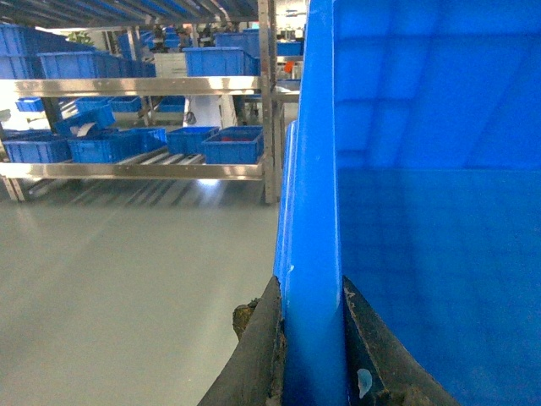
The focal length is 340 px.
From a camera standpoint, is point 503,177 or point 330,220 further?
point 503,177

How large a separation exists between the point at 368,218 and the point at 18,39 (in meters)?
2.41

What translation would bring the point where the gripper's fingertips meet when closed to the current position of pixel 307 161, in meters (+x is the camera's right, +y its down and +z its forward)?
(0.001, -0.040, 0.022)

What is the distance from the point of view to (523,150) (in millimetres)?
297

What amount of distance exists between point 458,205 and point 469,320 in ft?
0.33

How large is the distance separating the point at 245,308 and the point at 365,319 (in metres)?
0.07

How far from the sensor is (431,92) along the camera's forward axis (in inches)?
9.87

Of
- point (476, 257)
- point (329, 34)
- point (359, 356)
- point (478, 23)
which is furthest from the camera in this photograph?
point (476, 257)

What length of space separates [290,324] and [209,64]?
1937 mm

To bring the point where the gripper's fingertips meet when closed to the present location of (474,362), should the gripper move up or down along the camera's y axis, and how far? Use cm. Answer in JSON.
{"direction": "down", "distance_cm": 7.8}

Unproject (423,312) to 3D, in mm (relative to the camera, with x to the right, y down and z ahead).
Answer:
(105, 74, 248)

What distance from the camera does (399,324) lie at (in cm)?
24.4

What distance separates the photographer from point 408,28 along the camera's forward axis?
8.38 inches

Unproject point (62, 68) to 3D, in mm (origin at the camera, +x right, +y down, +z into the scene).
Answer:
(-1218, -804, 1907)

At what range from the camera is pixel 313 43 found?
0.17 meters

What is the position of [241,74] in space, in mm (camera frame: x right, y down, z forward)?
(-202, -734, 1826)

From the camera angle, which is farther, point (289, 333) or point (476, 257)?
point (476, 257)

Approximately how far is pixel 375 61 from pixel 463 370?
215 millimetres

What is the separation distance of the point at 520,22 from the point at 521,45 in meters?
0.02

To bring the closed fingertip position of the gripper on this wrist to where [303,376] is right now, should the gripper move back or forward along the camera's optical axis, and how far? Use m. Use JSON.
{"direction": "back", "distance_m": 0.023}

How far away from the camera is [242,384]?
0.07 meters

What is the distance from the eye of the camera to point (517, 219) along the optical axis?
28.8 centimetres

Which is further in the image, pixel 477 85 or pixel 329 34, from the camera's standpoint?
pixel 477 85

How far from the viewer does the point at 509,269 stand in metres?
0.27

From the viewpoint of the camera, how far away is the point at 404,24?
21.1 centimetres

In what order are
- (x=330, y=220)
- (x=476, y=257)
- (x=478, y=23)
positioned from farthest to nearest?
(x=476, y=257), (x=478, y=23), (x=330, y=220)

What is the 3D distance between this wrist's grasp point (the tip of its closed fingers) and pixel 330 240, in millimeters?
15
